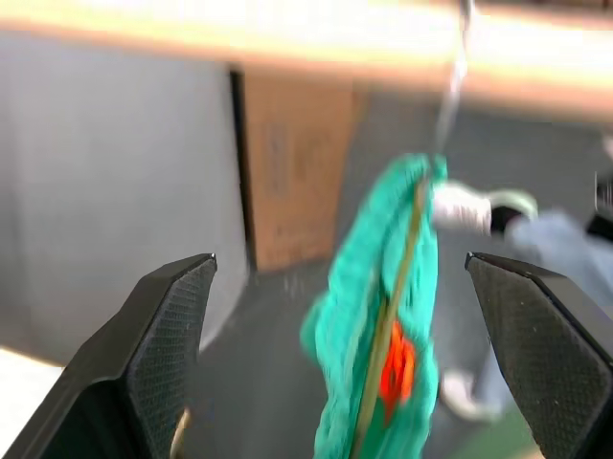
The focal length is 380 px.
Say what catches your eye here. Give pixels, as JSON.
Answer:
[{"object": "thin olive wire hanger", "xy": [414, 226]}, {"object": "teal shorts", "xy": [370, 316]}, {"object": "wooden rail", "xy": [286, 43]}]

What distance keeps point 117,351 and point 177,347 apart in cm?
1.8

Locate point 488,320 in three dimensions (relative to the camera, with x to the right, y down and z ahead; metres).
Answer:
(0.049, 0.024, 0.100)

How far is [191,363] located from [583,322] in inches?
3.17

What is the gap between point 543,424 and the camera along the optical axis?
74 millimetres

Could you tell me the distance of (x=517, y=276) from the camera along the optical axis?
0.084m

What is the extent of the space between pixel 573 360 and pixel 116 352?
79mm

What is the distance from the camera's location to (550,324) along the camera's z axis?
0.237 ft

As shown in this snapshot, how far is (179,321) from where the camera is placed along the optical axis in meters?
0.081

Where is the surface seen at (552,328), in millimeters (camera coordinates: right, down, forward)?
(47, 19, 72)

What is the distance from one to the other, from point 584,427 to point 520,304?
25mm

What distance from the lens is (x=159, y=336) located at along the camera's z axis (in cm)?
7.0

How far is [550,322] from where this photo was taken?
0.072m

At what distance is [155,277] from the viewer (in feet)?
0.268

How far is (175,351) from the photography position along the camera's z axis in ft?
0.255
